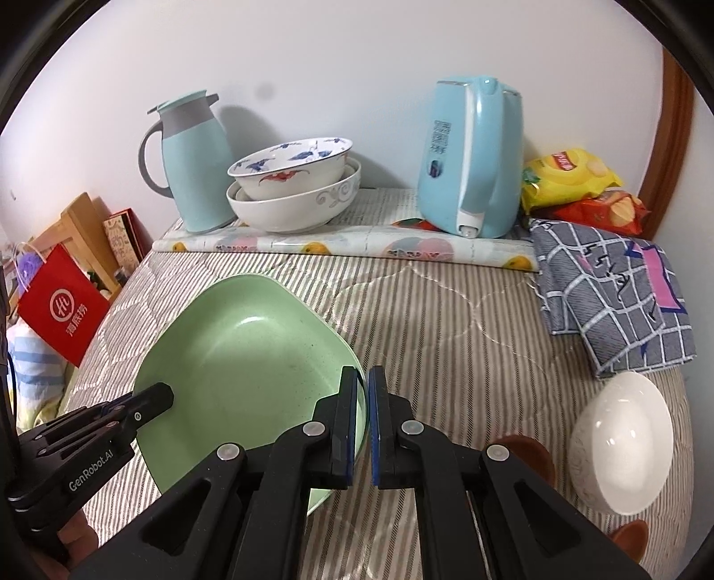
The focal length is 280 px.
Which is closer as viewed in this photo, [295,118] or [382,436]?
[382,436]

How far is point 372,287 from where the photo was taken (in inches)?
11.81

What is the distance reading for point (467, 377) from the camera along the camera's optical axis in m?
0.225

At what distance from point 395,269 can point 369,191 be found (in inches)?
7.85

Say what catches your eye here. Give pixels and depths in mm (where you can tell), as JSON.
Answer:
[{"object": "white bowl", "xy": [620, 442]}, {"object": "red bag", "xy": [63, 308]}, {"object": "plate", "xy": [250, 362], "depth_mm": 158}, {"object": "checked cloth", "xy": [616, 295]}, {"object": "blue electric kettle", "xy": [473, 156], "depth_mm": 209}]

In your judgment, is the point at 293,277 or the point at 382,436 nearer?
the point at 382,436

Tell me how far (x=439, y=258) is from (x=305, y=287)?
6.18 inches

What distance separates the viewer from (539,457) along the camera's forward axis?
0.147 meters

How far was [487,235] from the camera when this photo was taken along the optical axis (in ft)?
1.029

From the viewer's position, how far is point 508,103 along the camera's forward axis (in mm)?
207

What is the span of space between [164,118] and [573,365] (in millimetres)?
620

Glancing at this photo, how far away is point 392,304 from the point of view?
28.3cm

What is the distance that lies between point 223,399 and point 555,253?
32.1 cm

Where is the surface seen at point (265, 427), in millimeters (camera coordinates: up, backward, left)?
(-71, -141, 56)

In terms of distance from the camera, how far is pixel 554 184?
291 millimetres

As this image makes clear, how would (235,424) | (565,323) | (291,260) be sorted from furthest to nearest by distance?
(291,260)
(565,323)
(235,424)

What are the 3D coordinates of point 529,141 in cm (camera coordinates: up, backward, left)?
(27.0, -33.7, -27.8)

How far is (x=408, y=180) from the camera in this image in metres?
0.440
